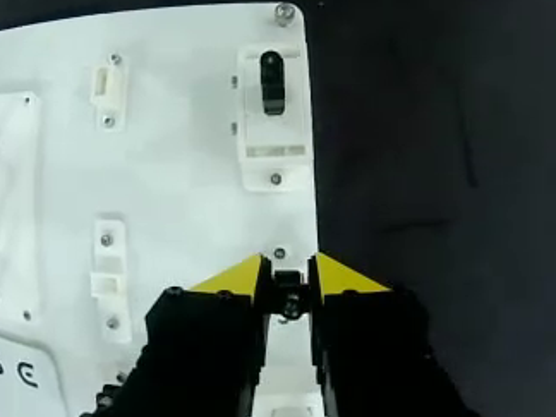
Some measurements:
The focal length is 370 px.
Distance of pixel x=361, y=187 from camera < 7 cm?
No
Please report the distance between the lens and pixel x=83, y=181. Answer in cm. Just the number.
15.7
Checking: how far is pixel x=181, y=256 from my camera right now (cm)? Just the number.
15.7
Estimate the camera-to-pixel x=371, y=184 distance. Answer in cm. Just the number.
16.5
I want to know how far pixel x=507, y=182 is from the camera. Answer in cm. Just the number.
16.7
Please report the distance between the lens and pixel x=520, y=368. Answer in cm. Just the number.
16.5
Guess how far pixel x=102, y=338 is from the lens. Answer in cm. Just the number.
15.5
